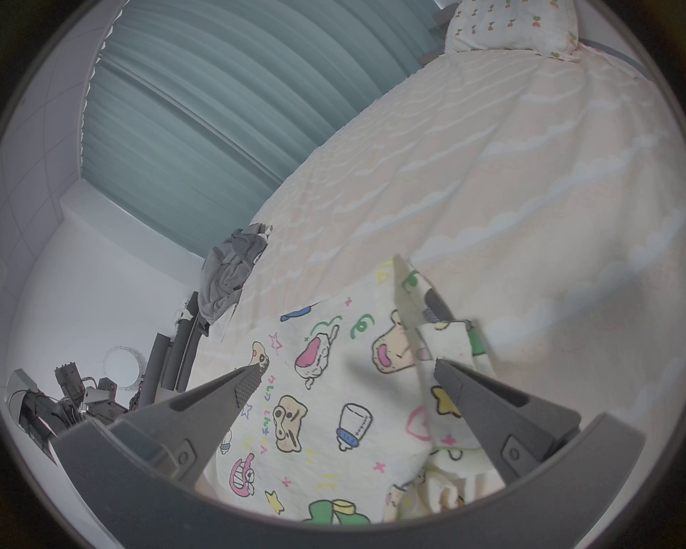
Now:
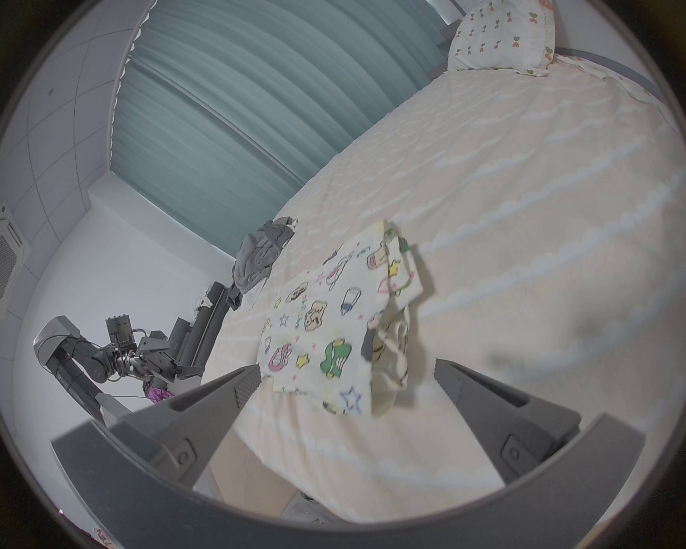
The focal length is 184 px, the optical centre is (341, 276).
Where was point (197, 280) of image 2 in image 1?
[174, 291]
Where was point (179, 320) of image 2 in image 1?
[159, 335]
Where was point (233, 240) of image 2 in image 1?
[210, 246]
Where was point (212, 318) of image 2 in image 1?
[193, 332]
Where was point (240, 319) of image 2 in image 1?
[212, 352]
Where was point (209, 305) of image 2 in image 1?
[189, 317]
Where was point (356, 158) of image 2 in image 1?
[341, 149]
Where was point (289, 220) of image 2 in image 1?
[262, 227]
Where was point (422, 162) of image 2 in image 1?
[449, 147]
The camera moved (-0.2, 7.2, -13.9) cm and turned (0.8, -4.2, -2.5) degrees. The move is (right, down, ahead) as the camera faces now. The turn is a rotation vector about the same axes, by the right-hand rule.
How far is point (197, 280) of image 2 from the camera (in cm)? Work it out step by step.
In image 1: (174, 291)
Lens distortion: too large to triangulate
Depth by eye: about 206.8 cm
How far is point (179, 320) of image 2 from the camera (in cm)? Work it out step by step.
In image 1: (159, 335)
Lens distortion: too large to triangulate
Depth by eye: about 174.1 cm
